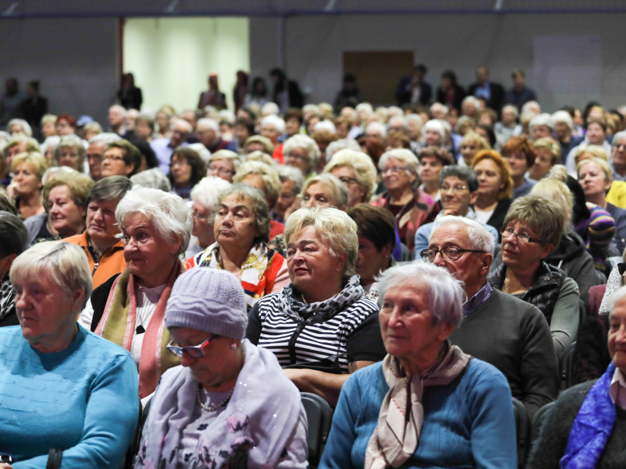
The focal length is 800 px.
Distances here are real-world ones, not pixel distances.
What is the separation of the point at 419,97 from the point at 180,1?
18.6ft

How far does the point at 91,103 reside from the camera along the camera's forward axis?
18.3 m

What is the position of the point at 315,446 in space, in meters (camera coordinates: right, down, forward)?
(0.01, 0.72, 2.72)

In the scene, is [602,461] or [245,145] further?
[245,145]

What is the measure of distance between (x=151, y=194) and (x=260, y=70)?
14.9 meters

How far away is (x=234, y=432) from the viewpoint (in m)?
2.36

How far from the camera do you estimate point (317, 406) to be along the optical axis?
8.97ft

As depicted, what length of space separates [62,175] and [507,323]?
3.12m

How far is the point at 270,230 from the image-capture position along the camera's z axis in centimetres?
492

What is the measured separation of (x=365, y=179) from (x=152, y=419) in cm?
395

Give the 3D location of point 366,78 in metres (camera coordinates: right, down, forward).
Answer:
(1.18, -3.48, 17.93)

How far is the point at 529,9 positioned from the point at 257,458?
52.1 ft

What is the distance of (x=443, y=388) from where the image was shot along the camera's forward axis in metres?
2.44

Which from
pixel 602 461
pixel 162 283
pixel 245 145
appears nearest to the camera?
pixel 602 461

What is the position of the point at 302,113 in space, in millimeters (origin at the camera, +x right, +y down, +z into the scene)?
(-170, -1991, 13233)

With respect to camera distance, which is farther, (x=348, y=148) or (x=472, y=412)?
(x=348, y=148)

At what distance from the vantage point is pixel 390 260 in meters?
4.19

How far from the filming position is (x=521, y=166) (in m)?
7.04

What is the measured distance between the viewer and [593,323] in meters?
2.93

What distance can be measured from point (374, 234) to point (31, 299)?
182cm

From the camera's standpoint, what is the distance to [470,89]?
53.3ft

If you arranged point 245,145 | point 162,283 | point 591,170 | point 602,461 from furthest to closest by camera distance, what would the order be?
point 245,145
point 591,170
point 162,283
point 602,461

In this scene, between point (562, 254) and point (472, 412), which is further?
point (562, 254)
